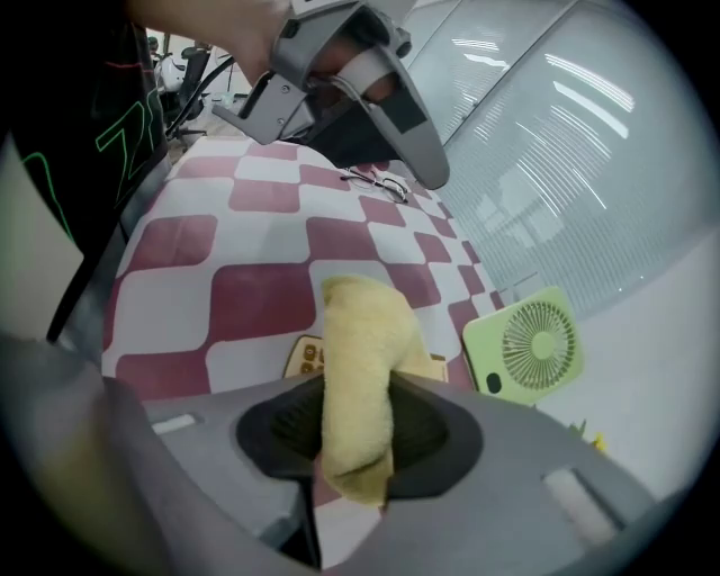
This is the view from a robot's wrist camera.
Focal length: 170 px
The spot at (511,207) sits fifty-four centimetres from the camera.
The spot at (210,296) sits eleven centimetres from the camera.
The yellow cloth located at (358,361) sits nine centimetres from the camera.
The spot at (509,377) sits sixteen centimetres from the camera.
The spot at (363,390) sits nine centimetres from the camera.
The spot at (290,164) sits twenty-two centimetres from the camera.
